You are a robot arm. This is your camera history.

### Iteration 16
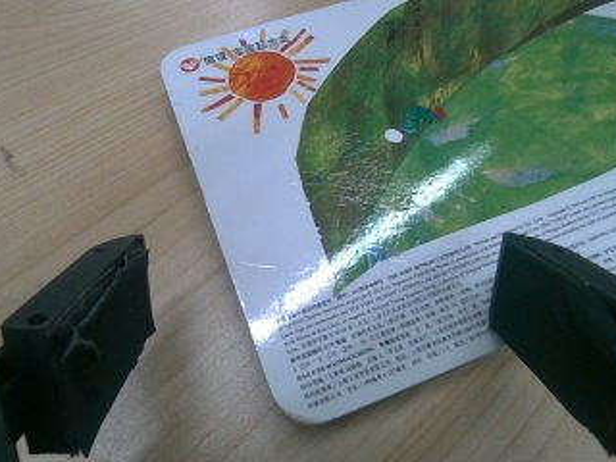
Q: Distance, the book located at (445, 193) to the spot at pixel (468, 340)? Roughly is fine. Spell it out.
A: four centimetres
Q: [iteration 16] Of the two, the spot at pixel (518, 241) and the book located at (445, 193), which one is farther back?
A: the book located at (445, 193)

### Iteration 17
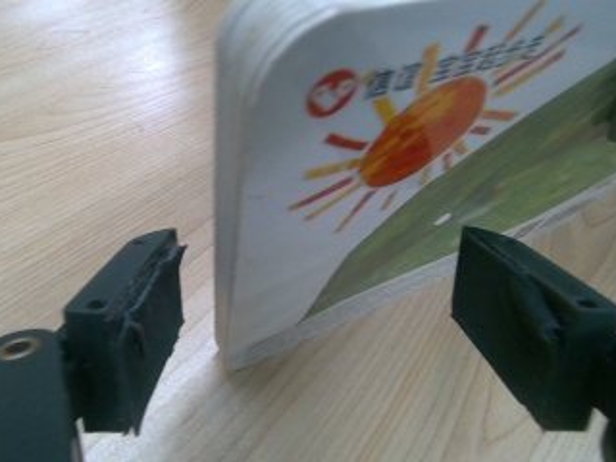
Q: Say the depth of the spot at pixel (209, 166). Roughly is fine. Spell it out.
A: nineteen centimetres
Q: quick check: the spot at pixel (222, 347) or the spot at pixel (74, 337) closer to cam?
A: the spot at pixel (74, 337)
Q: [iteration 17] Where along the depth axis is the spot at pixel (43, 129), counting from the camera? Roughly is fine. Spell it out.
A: nineteen centimetres
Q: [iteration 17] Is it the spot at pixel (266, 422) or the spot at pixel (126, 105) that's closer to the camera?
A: the spot at pixel (266, 422)
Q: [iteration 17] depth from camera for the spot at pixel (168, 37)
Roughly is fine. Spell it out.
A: twenty-five centimetres
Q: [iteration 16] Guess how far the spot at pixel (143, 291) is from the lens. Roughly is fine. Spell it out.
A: nine centimetres
